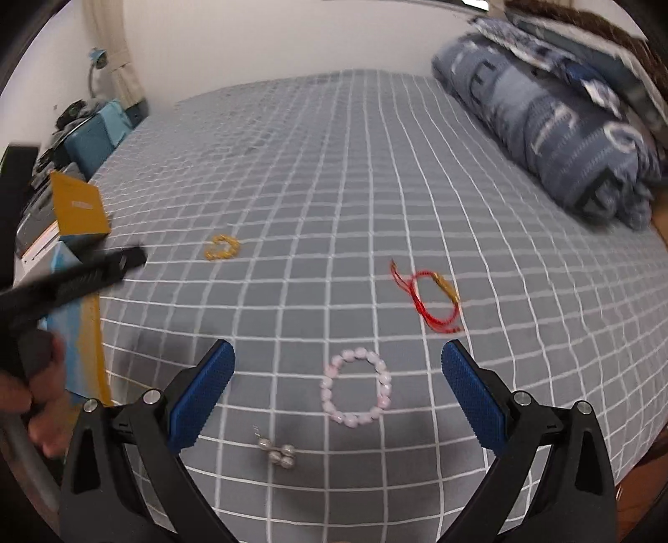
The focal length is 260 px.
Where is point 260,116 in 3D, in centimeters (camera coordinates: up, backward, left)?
(50.1, -69.2, 26.0)

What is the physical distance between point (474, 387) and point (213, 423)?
23.0cm

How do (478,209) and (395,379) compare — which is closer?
(395,379)

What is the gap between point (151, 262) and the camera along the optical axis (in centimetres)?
32.4

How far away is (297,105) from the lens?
71.7 cm

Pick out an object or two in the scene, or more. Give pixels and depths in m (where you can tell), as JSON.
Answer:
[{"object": "pink bead bracelet", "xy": [356, 389]}, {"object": "grey checked bedspread", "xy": [334, 167], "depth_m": 0.469}, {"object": "yellow bracelet", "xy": [221, 247]}, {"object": "red cord bracelet", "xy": [432, 299]}]

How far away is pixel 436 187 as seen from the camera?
41.2cm

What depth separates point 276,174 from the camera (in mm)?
460

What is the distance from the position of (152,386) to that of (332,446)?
0.683 ft

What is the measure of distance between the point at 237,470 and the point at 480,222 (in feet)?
1.425

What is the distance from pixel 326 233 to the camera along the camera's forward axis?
1.125 ft

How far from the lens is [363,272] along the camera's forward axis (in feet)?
0.980

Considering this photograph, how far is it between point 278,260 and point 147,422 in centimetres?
27.3

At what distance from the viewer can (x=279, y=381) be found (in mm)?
224

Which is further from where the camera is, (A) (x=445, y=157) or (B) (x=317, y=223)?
(A) (x=445, y=157)

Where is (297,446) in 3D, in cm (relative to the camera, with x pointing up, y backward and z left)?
(-15.2, -18.6, 3.8)

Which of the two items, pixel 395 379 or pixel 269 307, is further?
pixel 269 307

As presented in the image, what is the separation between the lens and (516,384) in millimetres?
202
